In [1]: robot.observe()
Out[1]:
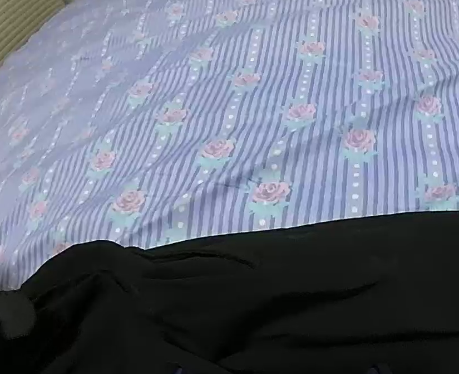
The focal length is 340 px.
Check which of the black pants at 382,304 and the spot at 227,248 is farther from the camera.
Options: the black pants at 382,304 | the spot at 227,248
the spot at 227,248
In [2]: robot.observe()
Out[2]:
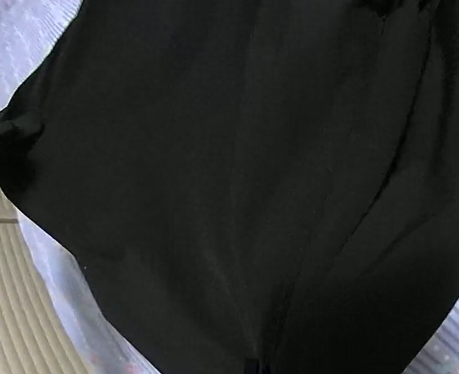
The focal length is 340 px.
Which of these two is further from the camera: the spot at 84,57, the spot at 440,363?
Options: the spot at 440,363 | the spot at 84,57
the spot at 84,57
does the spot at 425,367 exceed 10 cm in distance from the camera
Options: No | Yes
Yes
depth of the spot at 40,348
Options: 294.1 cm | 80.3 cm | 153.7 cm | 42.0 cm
80.3 cm
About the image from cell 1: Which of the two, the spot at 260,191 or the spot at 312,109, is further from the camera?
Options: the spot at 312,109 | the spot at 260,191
the spot at 312,109
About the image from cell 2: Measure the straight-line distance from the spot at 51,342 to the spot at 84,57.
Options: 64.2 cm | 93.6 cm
93.6 cm
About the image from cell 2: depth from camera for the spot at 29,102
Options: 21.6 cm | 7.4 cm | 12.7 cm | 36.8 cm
21.6 cm
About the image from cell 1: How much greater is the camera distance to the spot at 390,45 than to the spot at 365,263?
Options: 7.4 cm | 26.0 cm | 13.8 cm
13.8 cm
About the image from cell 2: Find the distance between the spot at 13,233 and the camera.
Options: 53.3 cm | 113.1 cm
113.1 cm
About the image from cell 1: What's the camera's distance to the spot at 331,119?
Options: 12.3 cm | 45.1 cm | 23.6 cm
23.6 cm
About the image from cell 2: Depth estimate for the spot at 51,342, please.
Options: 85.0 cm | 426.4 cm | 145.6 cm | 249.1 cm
85.0 cm
